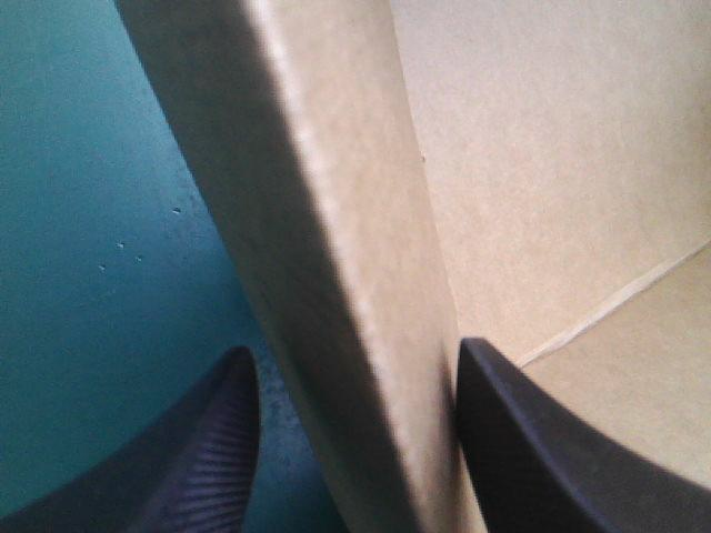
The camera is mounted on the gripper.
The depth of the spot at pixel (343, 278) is 0.085m.
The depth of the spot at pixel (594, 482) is 0.067m.
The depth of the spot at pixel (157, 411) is 0.261m.
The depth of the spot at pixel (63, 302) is 0.253m.
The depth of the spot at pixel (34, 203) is 0.251m.
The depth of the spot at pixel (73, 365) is 0.254m.
